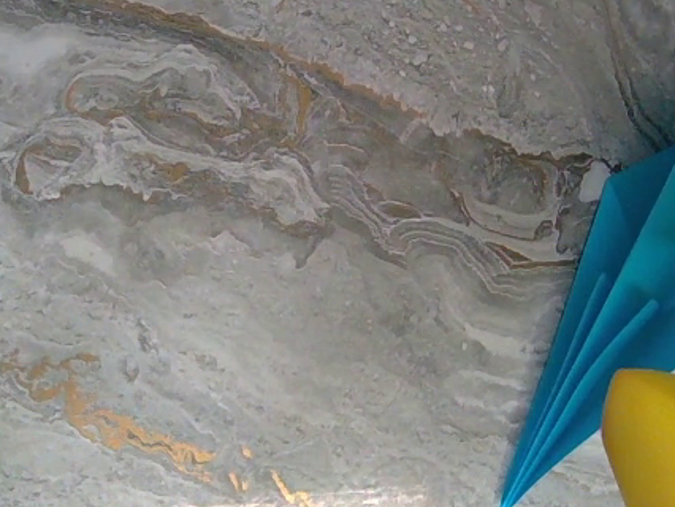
How far must the jaws travel forward to reach the level of the paper plane at (x=644, y=308), in metres? Roughly is fine. Number only. 0.12
Where's the paper plane at (x=644, y=308) relative to the claw, left or right? right
